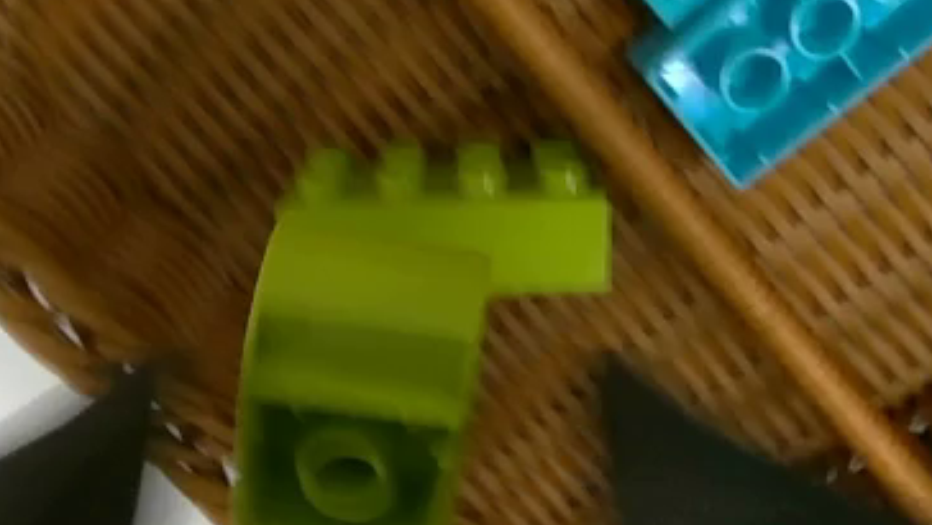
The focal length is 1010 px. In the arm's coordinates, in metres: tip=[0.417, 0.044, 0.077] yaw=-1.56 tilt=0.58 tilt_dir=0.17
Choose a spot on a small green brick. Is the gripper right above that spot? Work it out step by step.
Small green brick: at (533, 211)
Going straight down, the gripper lands at: (376, 368)
Error right in the image ≈ 0.024 m
Error up in the image ≈ 0.011 m
Image right, in the arm's axes = (cos(yaw), sin(yaw)) = (cos(-1.56), sin(-1.56)) = (0.011, -1.000)
Image up, in the arm's axes = (-sin(yaw), cos(yaw)) = (1.000, 0.011)
Move = error right × image right + error up × image up = 0.024 × (0.011, -1.000) + 0.011 × (1.000, 0.011) = (0.011, -0.024) m
Target = tip + move = (0.417, 0.044) + (0.011, -0.024) = (0.428, 0.020) m
Length of the move = √(0.011² + (-0.024)²) = 0.026 m
Lined up (within 0.02 m)? 0.026 ≥ 0.02, so no
